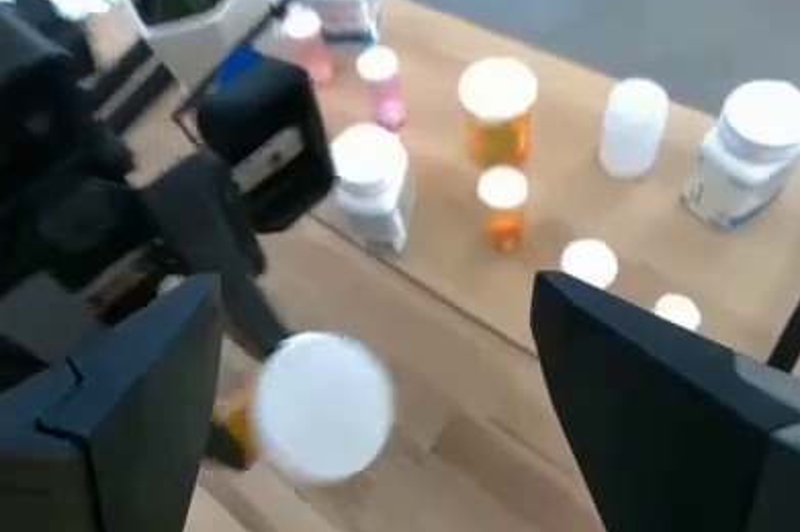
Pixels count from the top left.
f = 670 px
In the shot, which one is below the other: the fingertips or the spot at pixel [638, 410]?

In the shot, the spot at pixel [638, 410] is below the fingertips.

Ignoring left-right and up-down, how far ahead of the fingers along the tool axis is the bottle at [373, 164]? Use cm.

Roughly 25.5 cm.

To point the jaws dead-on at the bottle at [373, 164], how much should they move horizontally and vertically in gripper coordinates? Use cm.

In the gripper's own frame, pointing the fingers straight at the bottle at [373, 164] calls for a shift of 1.7 cm to the right and 6.3 cm down.

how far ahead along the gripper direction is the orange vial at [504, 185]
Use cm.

Approximately 24.9 cm.

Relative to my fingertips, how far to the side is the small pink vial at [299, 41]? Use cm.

Close to 2.8 cm to the left.

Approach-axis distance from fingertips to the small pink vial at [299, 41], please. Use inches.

15.1 in or so.

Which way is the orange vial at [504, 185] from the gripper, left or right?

I'm going with right.

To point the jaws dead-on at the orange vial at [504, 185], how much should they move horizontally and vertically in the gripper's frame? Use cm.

It's 8.9 cm to the right and 7.3 cm down.

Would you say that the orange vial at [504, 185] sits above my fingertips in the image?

Yes.

